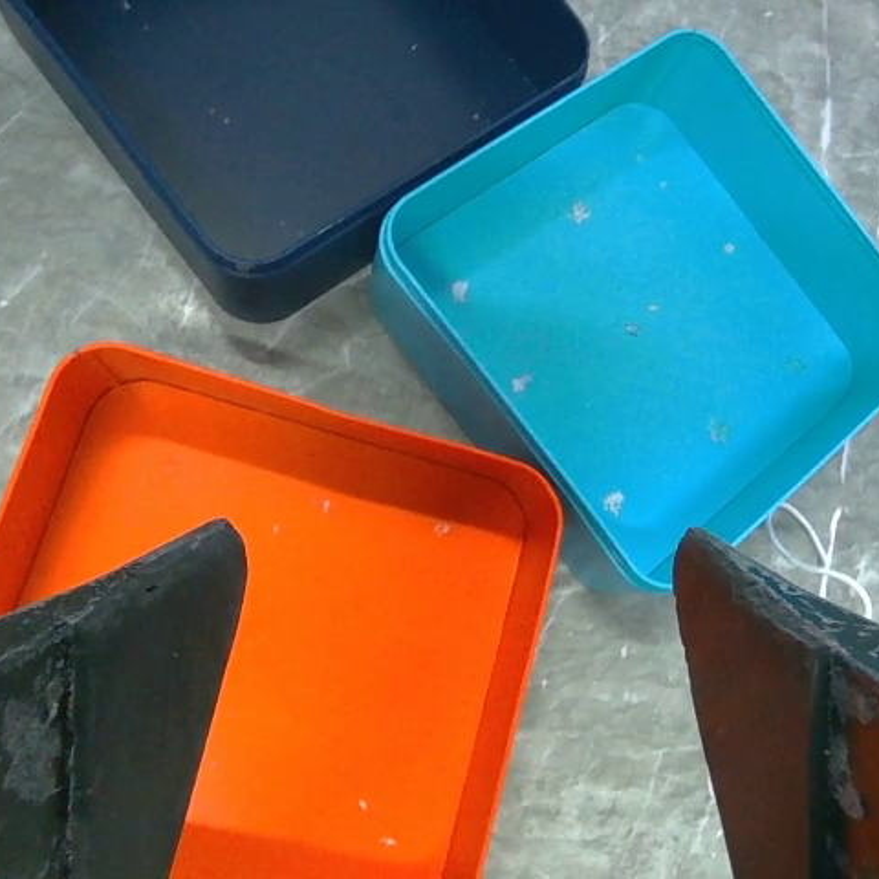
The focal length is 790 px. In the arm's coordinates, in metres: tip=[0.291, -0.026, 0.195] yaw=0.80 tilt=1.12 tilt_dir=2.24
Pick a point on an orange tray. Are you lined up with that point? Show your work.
Orange tray: at (396, 522)
Going straight down, the gripper lands at: (363, 581)
Error right in the picture ≈ 0.013 m
Error up in the picture ≈ 0.024 m
Picture right, in the arm's axes = (cos(yaw), sin(yaw)) = (cos(0.80), sin(0.80)) = (0.697, 0.717)
Picture up, in the arm's axes = (-sin(yaw), cos(yaw)) = (-0.717, 0.697)
Move = error right × picture right + error up × picture up = 0.013 × (0.697, 0.717) + 0.024 × (-0.717, 0.697) = (-0.008, 0.026) m
New position = tip + move = (0.291, -0.026) + (-0.008, 0.026) = (0.283, 0.000) m
Distance to move = √((-0.008)² + 0.026²) = 0.027 m
Lined up (within 0.02 m)? 0.027 ≥ 0.02, so no
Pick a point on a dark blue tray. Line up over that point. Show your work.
Dark blue tray: at (271, 114)
Going straight down, the gripper lands at: (363, 581)
Error right in the picture ≈ -0.050 m
Error up in the picture ≈ 0.202 m
Picture right, in the arm's axes = (cos(yaw), sin(yaw)) = (cos(0.80), sin(0.80)) = (0.697, 0.717)
Picture up, in the arm's axes = (-sin(yaw), cos(yaw)) = (-0.717, 0.697)
Move = error right × picture right + error up × picture up = -0.050 × (0.697, 0.717) + 0.202 × (-0.717, 0.697) = (-0.180, 0.105) m
New position = tip + move = (0.291, -0.026) + (-0.180, 0.105) = (0.111, 0.079) m
Distance to move = √((-0.180)² + 0.105²) = 0.208 m
Lined up before the move (within 0.02 m)? 0.208 ≥ 0.02, so no
